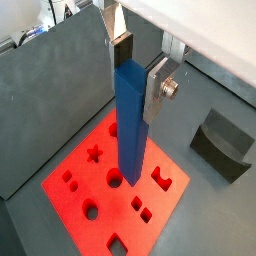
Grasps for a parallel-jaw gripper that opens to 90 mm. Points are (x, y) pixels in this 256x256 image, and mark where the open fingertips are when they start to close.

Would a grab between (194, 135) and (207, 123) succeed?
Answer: No

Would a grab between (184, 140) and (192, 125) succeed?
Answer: No

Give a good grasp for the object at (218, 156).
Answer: [[230, 153], [245, 187]]

